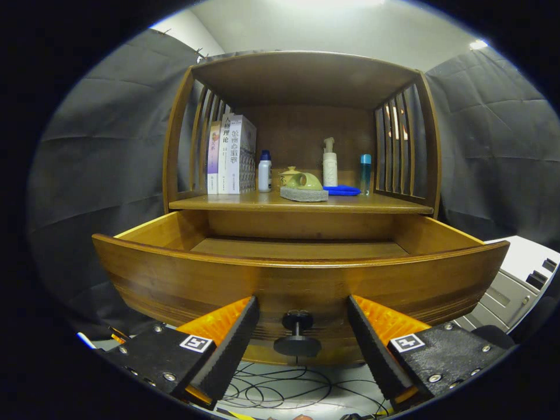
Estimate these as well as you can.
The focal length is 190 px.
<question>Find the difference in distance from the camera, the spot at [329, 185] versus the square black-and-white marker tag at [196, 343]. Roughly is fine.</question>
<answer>The spot at [329, 185] is farther from the camera than the square black-and-white marker tag at [196, 343] by 50 centimeters.</answer>
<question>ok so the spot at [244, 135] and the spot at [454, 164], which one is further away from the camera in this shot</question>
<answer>Out of the spot at [244, 135] and the spot at [454, 164], the one further from the camera is the spot at [454, 164].</answer>
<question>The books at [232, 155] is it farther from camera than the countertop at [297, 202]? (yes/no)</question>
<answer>yes</answer>
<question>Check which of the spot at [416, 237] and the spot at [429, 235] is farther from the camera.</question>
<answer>Of the spot at [416, 237] and the spot at [429, 235], the one farther from the camera is the spot at [416, 237].</answer>
